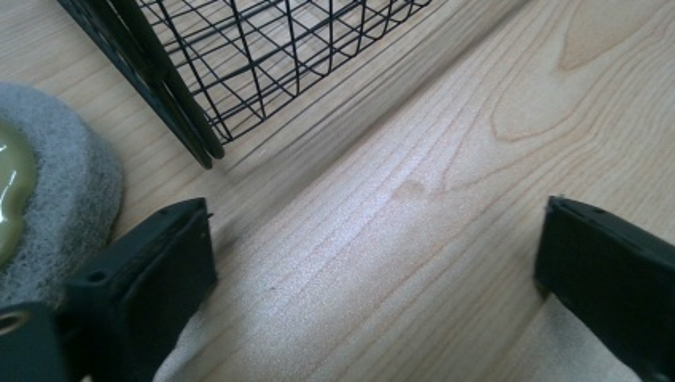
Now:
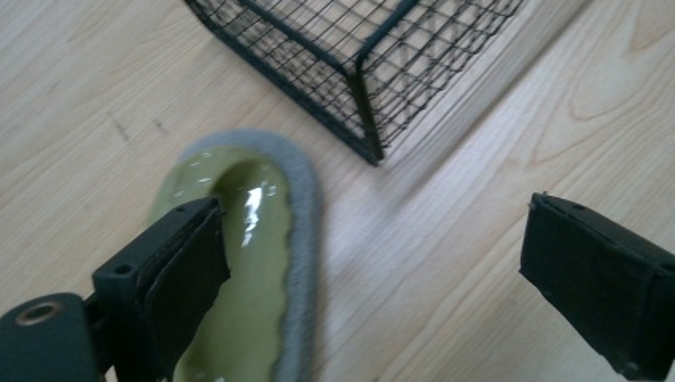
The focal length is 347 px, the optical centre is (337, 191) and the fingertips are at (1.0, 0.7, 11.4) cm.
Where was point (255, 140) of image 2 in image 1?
[11, 100]
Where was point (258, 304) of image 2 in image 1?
out of view
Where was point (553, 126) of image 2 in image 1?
[470, 144]
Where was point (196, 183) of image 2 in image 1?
out of view
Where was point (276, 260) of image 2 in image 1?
out of view
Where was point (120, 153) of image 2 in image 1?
out of view
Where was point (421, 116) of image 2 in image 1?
[297, 110]
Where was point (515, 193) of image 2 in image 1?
[415, 229]
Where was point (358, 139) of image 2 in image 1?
[182, 119]
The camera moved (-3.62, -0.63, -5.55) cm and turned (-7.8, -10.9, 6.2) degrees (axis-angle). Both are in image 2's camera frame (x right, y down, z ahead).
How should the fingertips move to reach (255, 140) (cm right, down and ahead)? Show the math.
Same point in image 1: (11, 100)
Lens distortion: small
Corrected for the turn = (11, 100) rotated by (7.8, 10.9, -6.2) degrees = (100, 94)
Shift in x = 100 - 255 = -155 px
Pixels from centre = 100 - 337 = -237 px
Depth = (focal length * move right - pixels from centre * move ahead) / shift = (347 * (-3.62) - (-237) * (-5.55)) / (-155) = (-1256.14 - 1315.35) / (-155) = -2571.49 / (-155) = 16.6 cm
Right of the camera = (x - centre x) * depth / focal length = (255 - 337) * 16.6 / 347 = -3.9 cm
Down from the camera = (y - centre y) * depth / focal length = (140 - 191) * 16.6 / 347 = -2.4 cm
Offset = (right, down, depth) - fingertips = (-3.9, -2.4, 16.6) - (1.0, 0.7, 11.4) = (-4.9, -3.1, 5.2) cm
Would closing now pinch that exact spot? no
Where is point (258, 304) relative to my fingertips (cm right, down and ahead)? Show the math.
Same point in image 1: out of view, so can't triangulate
Depth by eye: about 13.4 cm
Right of the camera = (x - centre x) * depth / focal length = (258 - 337) * 13.4 / 347 = -3.1 cm
Down from the camera = (y - centre y) * depth / focal length = (304 - 191) * 13.4 / 347 = 4.4 cm
Offset = (right, down, depth) - fingertips = (-3.1, 4.4, 13.4) - (1.0, 0.7, 11.4) = (-4.1, 3.7, 2.0) cm
Would closing now pinch that exact spot? no
